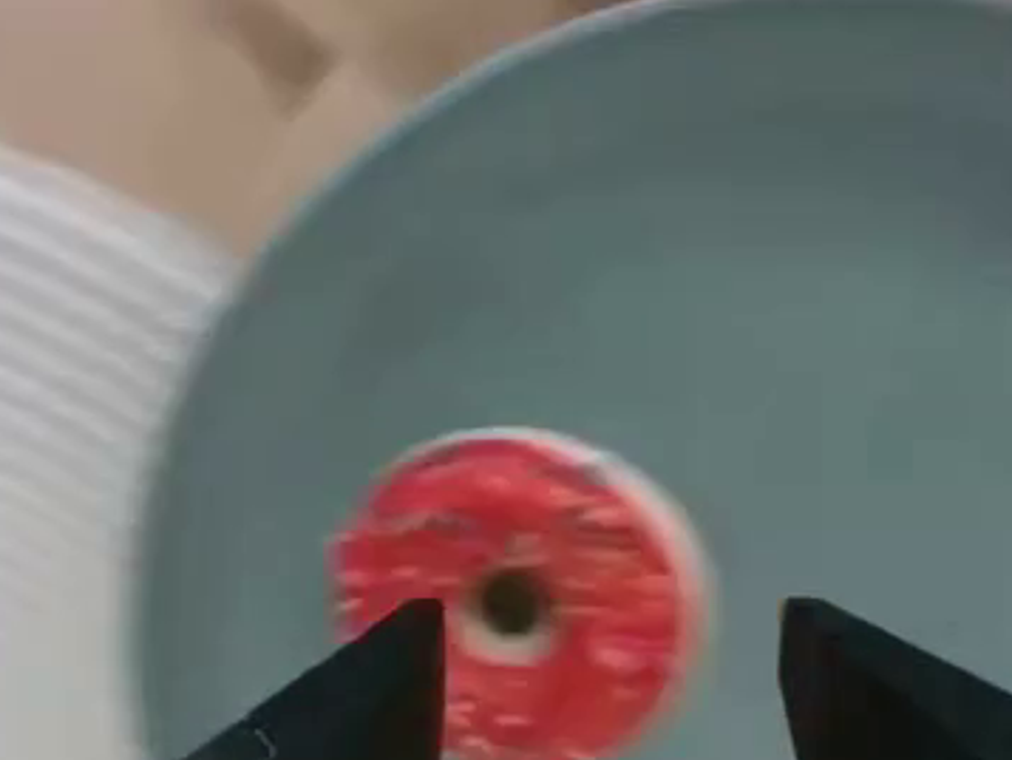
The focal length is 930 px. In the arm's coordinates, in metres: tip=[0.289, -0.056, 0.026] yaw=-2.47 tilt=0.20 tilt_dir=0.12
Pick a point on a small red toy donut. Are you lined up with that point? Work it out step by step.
Small red toy donut: at (517, 596)
Spot straight below the gripper: (644, 599)
Error right in the picture ~ -0.018 m
Error up in the picture ~ -0.001 m
Picture right, in the arm's axes = (cos(yaw), sin(yaw)) = (cos(-2.47), sin(-2.47)) = (-0.783, -0.622)
Picture up, in the arm's axes = (-sin(yaw), cos(yaw)) = (0.622, -0.783)
Move = error right * picture right + error up * picture up = -0.018 * (-0.783, -0.622) + (-0.001) * (0.622, -0.783) = (0.013, 0.012) m
Goal = tip + move = (0.289, -0.056) + (0.013, 0.012) = (0.302, -0.044) m
Distance to move = sqrt(0.013**2 + 0.012**2) = 0.018 m
Lined up (within 0.02 m)? 0.018 < 0.02, so yes
